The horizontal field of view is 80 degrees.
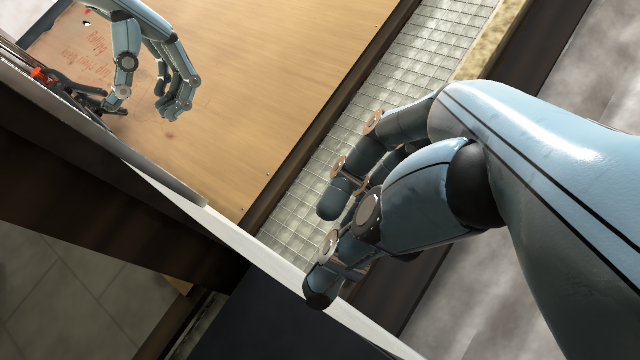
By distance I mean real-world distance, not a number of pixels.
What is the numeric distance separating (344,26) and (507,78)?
351 millimetres

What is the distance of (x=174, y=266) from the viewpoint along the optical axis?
0.356 meters

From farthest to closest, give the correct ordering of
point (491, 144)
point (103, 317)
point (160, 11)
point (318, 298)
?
point (160, 11), point (103, 317), point (318, 298), point (491, 144)

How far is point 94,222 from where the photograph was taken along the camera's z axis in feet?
0.894

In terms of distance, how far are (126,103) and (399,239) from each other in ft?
3.249

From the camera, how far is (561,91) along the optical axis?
698 millimetres

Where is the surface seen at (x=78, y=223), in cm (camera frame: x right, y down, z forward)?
(-16.7, 3.0, 26.3)

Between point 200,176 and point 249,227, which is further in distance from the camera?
point 200,176

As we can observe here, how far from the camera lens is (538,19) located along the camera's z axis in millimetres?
755

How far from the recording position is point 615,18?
2.429 ft

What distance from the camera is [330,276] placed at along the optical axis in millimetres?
170

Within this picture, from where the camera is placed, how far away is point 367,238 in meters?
0.138

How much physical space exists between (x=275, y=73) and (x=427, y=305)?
55.8cm

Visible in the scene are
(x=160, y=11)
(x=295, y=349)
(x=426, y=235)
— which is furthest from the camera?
(x=160, y=11)

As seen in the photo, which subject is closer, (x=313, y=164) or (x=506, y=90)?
(x=506, y=90)

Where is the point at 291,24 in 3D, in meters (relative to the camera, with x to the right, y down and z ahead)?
(-0.066, -0.363, 0.887)

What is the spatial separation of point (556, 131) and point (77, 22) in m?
1.479

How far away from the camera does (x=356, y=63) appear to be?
78.2 centimetres

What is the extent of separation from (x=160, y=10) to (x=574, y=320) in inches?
49.21

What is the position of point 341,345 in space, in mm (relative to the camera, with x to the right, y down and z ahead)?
(19, 144, 330)

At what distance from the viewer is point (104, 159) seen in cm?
22.6

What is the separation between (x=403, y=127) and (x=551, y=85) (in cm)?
67.7
